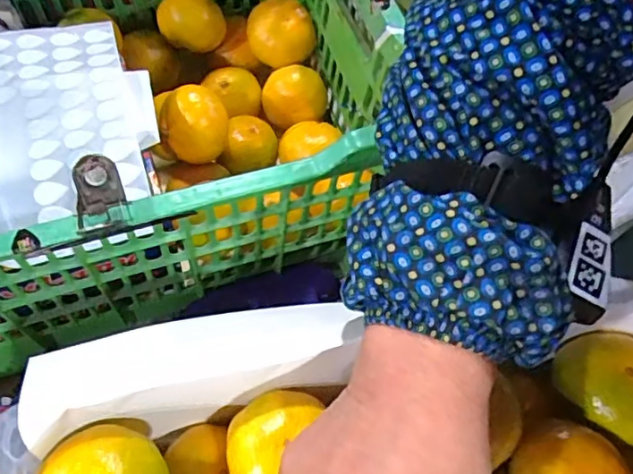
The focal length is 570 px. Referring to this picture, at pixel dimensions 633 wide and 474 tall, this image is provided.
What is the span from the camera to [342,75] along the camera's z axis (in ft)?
1.775

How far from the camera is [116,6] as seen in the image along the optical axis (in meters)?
0.565

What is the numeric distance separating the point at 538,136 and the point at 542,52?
0.123ft

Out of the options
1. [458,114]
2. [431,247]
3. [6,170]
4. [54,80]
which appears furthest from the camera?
[54,80]

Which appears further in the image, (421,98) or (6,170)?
(6,170)

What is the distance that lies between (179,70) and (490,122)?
1.328ft

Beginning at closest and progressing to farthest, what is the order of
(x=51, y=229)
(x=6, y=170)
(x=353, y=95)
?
1. (x=51, y=229)
2. (x=6, y=170)
3. (x=353, y=95)

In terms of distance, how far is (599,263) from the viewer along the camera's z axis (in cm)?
28.6

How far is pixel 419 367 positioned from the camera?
0.840 feet

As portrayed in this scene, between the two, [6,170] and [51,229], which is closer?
[51,229]

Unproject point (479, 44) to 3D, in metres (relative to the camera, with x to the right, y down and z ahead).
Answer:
(0.072, -0.087, 0.266)

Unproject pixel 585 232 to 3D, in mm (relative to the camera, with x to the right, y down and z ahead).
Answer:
(127, -2, 288)

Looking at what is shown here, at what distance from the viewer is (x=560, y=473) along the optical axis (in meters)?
0.328

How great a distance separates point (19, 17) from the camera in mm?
508

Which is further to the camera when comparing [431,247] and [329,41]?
[329,41]

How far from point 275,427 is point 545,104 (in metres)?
0.210

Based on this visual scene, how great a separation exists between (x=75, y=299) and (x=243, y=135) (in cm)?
21.3

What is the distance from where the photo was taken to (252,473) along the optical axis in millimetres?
308

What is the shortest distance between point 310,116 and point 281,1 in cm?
11.5

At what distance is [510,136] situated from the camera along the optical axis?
0.272 metres

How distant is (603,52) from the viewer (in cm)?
28.7

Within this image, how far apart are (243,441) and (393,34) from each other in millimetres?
299

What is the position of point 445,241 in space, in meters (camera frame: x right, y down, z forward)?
(0.052, 0.002, 0.242)
